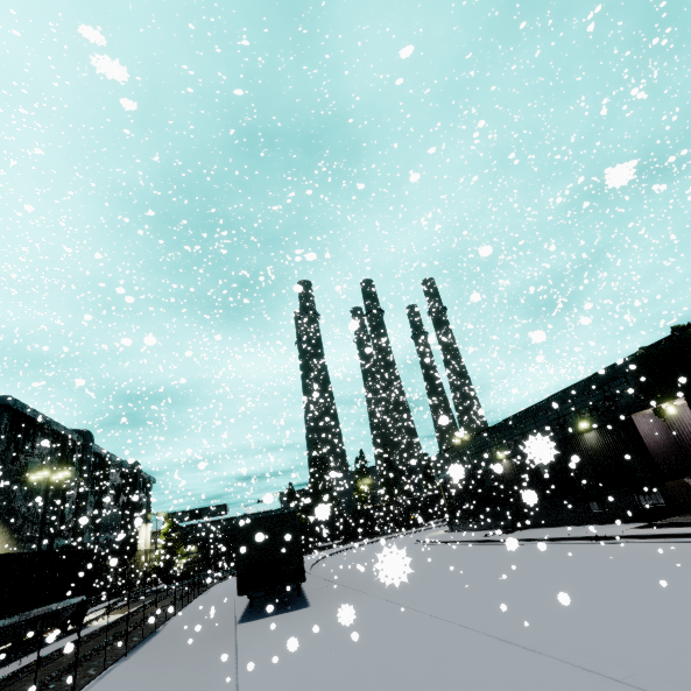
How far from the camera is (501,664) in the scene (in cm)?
614

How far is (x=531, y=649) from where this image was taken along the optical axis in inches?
253

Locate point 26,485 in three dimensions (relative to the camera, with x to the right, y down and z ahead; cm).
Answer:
(-2580, 1140, 3047)

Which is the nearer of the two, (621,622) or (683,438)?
(621,622)

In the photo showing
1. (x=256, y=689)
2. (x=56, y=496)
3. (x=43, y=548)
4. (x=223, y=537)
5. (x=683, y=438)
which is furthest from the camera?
(x=223, y=537)

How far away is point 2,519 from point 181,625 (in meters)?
19.5

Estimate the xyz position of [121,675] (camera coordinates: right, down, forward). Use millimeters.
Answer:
(-6546, 9704, 10818)

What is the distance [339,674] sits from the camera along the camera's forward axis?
282 inches

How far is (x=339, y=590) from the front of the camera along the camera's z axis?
16892 millimetres

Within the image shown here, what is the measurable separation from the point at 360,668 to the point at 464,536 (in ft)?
90.7

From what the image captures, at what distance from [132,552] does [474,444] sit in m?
46.0

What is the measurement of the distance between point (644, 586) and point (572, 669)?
623 cm

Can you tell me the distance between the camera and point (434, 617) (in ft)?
31.9

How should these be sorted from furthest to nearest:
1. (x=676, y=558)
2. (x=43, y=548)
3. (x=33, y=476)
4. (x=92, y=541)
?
1. (x=92, y=541)
2. (x=43, y=548)
3. (x=33, y=476)
4. (x=676, y=558)

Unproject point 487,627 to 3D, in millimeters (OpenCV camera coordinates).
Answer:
(3145, 6225, 7966)

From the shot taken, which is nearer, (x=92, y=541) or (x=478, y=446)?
(x=478, y=446)

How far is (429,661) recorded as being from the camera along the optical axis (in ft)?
22.6

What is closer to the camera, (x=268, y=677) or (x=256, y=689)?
(x=256, y=689)

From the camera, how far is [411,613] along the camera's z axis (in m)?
10.5

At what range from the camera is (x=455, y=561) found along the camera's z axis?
810 inches

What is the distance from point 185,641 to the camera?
48.5 feet

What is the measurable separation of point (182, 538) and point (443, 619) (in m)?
66.5

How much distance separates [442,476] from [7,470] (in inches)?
1503
